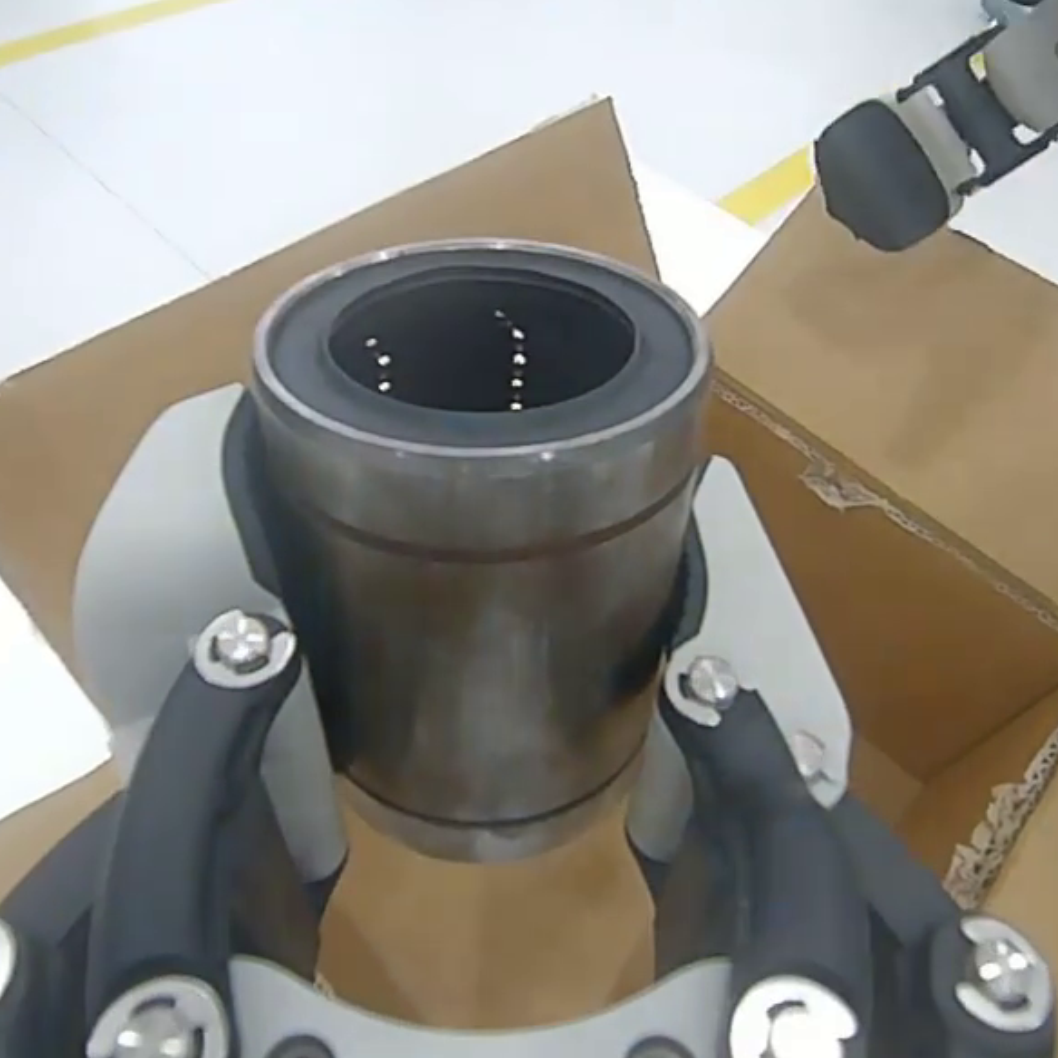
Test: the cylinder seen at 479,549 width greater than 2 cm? Yep
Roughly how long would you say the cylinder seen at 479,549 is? ~8.2 cm
